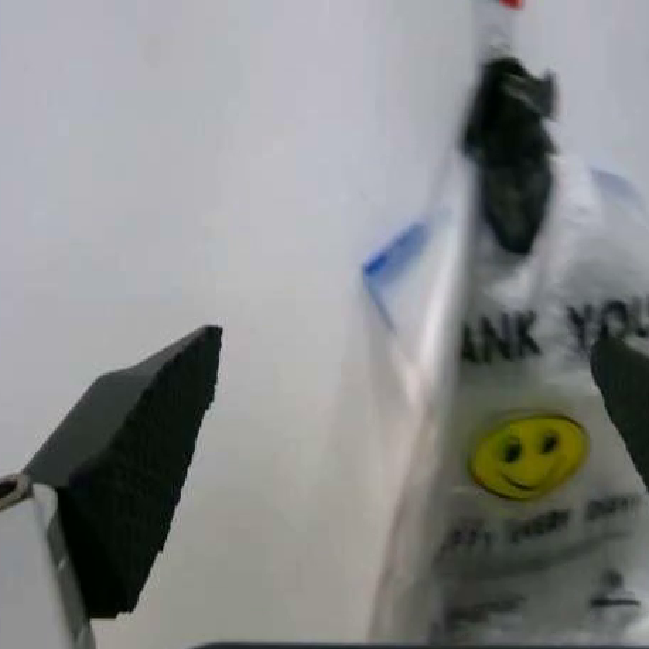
**Question:** Please tell me how long the yellow smiley is. Answer in a sentence.
**Answer:** At full length, the yellow smiley measures close to 0.107 metres.

**Question:** depth of the yellow smiley
Answer in a sentence.
**Answer:** The yellow smiley sits 0.411 metres from the camera.

